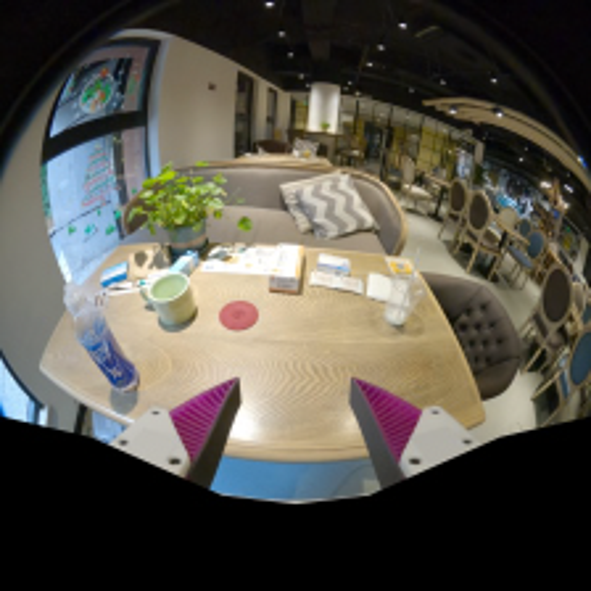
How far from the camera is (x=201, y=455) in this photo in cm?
6.9

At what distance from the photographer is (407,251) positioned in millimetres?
2371

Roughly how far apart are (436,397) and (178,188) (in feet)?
2.707

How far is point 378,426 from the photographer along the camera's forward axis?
0.288 ft

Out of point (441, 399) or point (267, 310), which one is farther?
point (267, 310)

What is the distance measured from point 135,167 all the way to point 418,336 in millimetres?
2153

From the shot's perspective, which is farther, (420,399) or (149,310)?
(149,310)

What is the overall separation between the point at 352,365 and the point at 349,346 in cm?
4.6

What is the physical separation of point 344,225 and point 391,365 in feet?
3.379

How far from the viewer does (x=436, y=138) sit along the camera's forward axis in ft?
14.181

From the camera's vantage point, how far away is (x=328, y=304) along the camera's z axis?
1.853ft

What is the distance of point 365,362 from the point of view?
0.440 meters

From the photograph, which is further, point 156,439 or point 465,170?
point 465,170

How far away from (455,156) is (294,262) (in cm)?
713.4

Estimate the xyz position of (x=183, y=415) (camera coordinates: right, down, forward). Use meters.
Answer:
(-0.056, 0.060, 0.092)

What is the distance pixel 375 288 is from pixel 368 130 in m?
6.069

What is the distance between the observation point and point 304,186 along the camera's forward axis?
53.76 inches

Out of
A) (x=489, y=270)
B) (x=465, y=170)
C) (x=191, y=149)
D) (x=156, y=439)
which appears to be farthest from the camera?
(x=465, y=170)

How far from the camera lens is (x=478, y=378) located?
0.656 m

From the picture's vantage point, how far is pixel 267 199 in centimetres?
153.3

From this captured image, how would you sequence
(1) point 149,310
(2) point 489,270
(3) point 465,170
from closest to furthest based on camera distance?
(1) point 149,310 < (2) point 489,270 < (3) point 465,170

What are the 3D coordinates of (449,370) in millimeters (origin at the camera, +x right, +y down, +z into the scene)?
(351, 176, 421)

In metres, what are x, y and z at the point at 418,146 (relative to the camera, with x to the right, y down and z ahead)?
(3.314, -4.042, 4.635)
